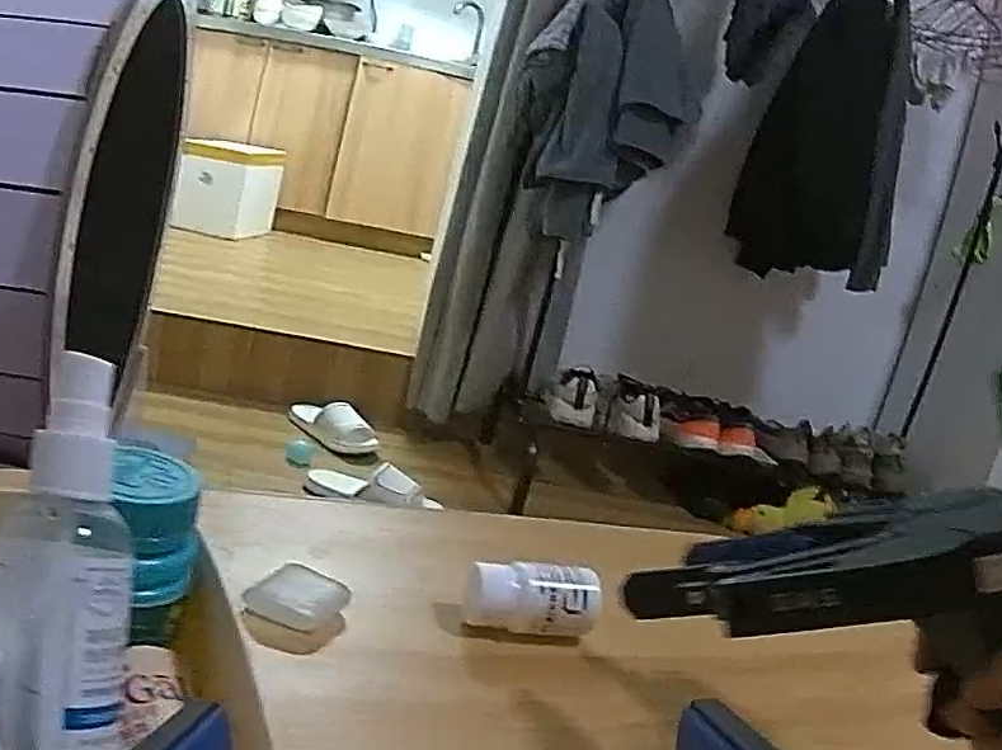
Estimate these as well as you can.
In a horizontally flipped copy of this photo, which side of the white pill bottle @ <535, 599> would the purple wheel be on: left or right?
a. right
b. left
-> a. right
Suppose the picture is reflected across a vertical line. Would the purple wheel then sit to the right or left of the white pill bottle @ <535, 599>?
a. right
b. left
-> a. right
If the photo were mistakenly rotated 180 degrees and then flipped left-to-right, which side of centre would the cream container @ <255, 723> be on, right or left?
a. right
b. left
-> b. left
To reach the cream container @ <255, 723> from the image centre, should the gripper move towards or away from the image's right edge?
a. towards
b. away from
-> b. away from
Would it be accurate to say the white pill bottle @ <535, 599> is farther from the camera than the purple wheel?
a. no
b. yes
-> a. no
If this photo were rotated a quarter turn anticlockwise, which part would the small translucent case @ <297, 603> end up in, bottom or top?
a. bottom
b. top
-> a. bottom
